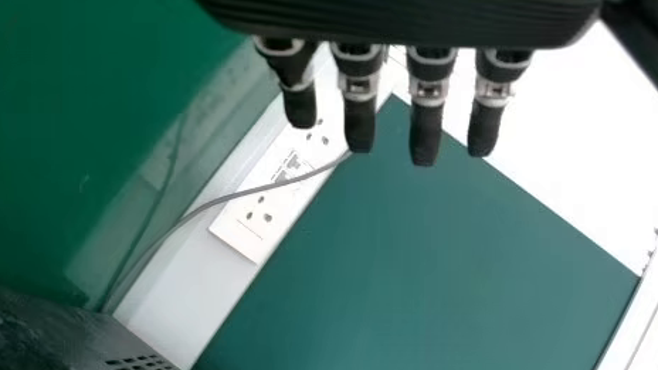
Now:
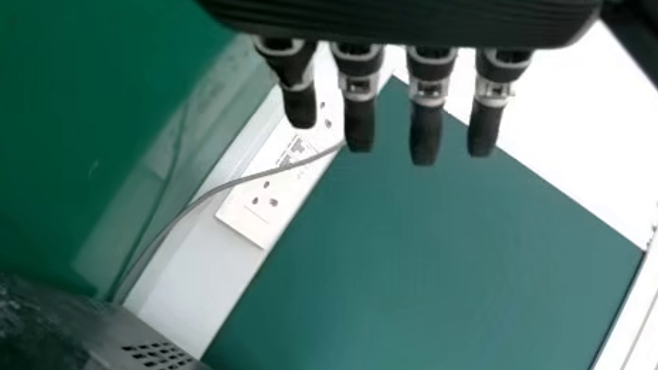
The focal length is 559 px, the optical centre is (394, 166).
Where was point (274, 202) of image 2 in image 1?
[268, 217]
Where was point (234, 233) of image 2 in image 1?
[227, 247]
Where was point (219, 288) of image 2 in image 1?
[210, 300]
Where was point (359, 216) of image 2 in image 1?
[353, 233]
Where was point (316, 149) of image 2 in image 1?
[313, 166]
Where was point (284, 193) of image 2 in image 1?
[278, 209]
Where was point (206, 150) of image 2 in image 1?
[202, 163]
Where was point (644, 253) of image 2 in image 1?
[639, 278]
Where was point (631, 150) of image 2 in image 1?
[630, 175]
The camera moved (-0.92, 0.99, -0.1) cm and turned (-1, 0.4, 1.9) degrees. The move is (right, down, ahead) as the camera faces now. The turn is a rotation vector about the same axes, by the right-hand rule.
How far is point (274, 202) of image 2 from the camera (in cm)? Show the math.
Same point in image 1: (268, 217)
Lens distortion: small
Without the rotation = (268, 217) rotated by (1, -0.4, -1.9) degrees = (266, 211)
Disparity in y = 211 - 202 = 9 px, too small to triangulate
Estimated depth ~ 59.3 cm
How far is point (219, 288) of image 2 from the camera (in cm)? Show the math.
Same point in image 1: (210, 300)
Lens distortion: too large to triangulate
Estimated depth ~ 56.6 cm
